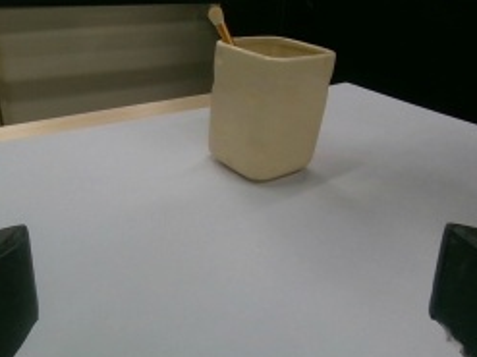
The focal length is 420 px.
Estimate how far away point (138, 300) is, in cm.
24.6
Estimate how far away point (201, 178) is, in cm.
37.9
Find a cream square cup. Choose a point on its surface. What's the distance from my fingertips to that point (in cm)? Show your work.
Where the fingertips would meet: pixel (227, 240), depth ~ 11.4 cm
Cream square cup: pixel (275, 70), depth ~ 31.9 cm
Forward = object depth - fingertip depth = 31.9 - 11.4 = 20.5 cm
Right of the fingertips ~ 5.4 cm
Down from the fingertips ~ -11.6 cm
Straight-line distance = sqrt(forward**2 + right**2 + down**2) = sqrt(20.5**2 + 5.4**2 + (-11.6)**2) = 24.2 cm
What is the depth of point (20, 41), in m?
1.385
